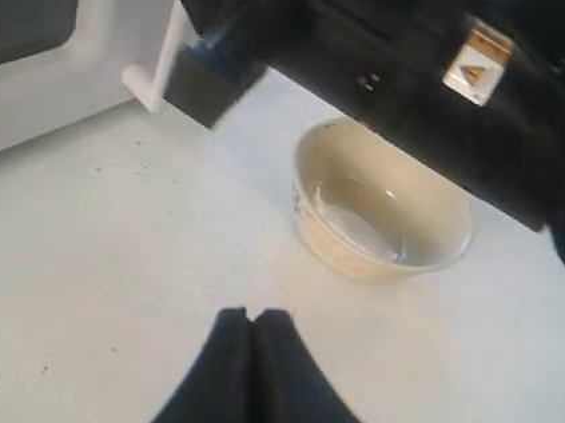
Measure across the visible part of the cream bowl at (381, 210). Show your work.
True span: about 11.2 cm
Edges: (294, 162), (450, 263)
Span in pixels = sqrt((450 - 294)^2 + (263 - 162)^2) = 186 px
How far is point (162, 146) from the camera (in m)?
0.463
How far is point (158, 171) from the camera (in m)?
0.444
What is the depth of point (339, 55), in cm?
23.8
